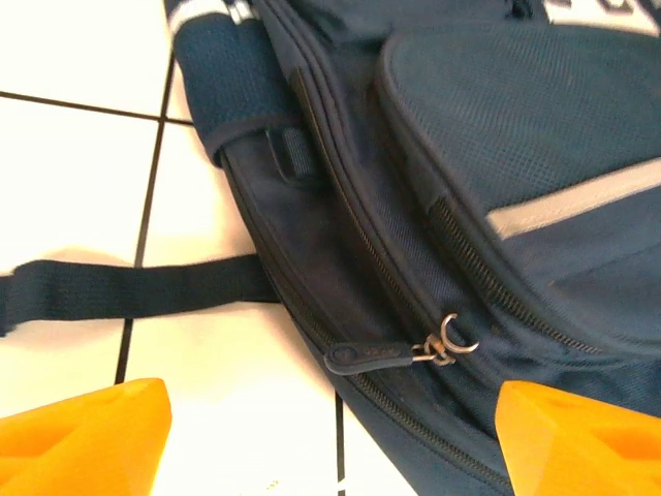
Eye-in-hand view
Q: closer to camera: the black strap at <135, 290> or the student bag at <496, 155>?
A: the student bag
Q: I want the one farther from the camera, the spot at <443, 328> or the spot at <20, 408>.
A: the spot at <20, 408>
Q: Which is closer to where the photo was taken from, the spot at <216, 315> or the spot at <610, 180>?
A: the spot at <610, 180>
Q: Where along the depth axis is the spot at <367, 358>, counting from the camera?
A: 13.7 cm
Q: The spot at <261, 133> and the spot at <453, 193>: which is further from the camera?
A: the spot at <261, 133>
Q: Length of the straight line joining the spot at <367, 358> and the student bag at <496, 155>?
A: 8.6 cm
